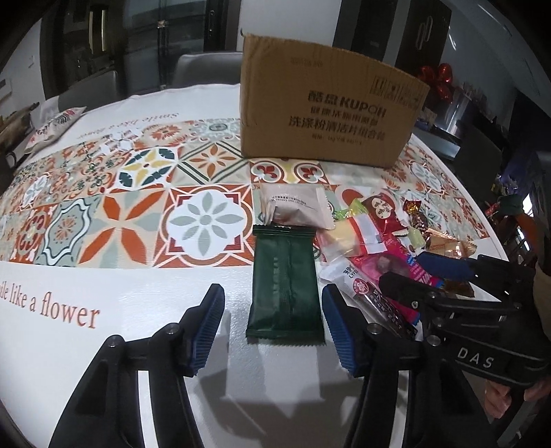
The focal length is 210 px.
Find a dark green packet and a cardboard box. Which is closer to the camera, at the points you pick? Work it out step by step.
Dark green packet: pixel (286, 310), depth ~ 13.6 cm
Cardboard box: pixel (314, 101), depth ~ 19.1 cm
Compare the depths: 13.6 < 19.1
Answer: dark green packet
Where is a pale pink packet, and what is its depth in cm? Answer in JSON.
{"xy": [288, 204], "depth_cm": 17.1}
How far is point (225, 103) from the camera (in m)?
0.380
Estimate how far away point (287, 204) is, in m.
0.171
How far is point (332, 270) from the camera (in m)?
0.157
